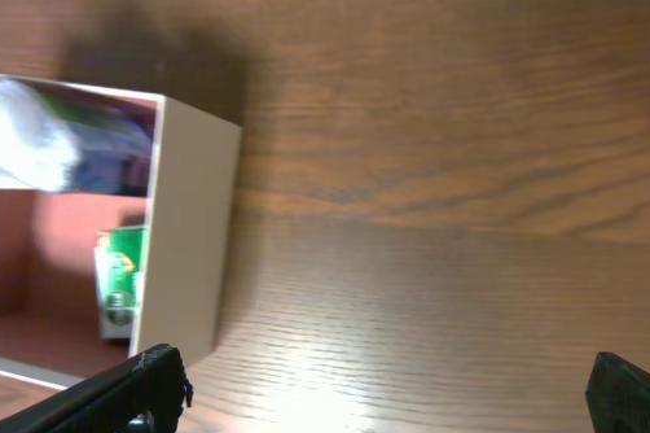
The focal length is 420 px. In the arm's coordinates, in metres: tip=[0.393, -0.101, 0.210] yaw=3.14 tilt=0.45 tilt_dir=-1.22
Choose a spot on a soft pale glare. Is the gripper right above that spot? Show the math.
Soft pale glare: at (313, 412)
Going straight down, the gripper lands at: (431, 275)
Gap right in the image ~ -0.092 m
Gap up in the image ~ -0.111 m
Image right, in the arm's axes = (cos(yaw), sin(yaw)) = (cos(3.14), sin(3.14)) = (-1.000, 0.002)
Image up, in the arm's axes = (-sin(yaw), cos(yaw)) = (-0.002, -1.000)
Move = gap right * image right + gap up * image up = -0.092 * (-1.000, 0.002) + (-0.111) * (-0.002, -1.000) = (0.092, 0.111) m
New position = tip + move = (0.393, -0.101) + (0.092, 0.111) = (0.485, 0.010) m
Length of the move = sqrt(0.092**2 + 0.111**2) = 0.144 m
Lined up (within 0.02 m)? 0.144 >= 0.02, so no
